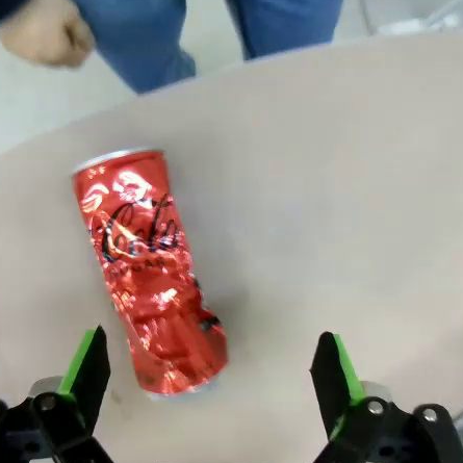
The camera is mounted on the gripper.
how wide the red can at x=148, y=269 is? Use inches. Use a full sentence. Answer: The real width of the red can at x=148, y=269 is roughly 2 inches.
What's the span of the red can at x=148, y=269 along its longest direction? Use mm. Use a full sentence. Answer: A ruler laid along the red can at x=148, y=269 would read about 120 millimeters.
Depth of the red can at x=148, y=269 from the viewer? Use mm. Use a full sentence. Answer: Looking through the camera, the red can at x=148, y=269 is about 179 millimeters away.
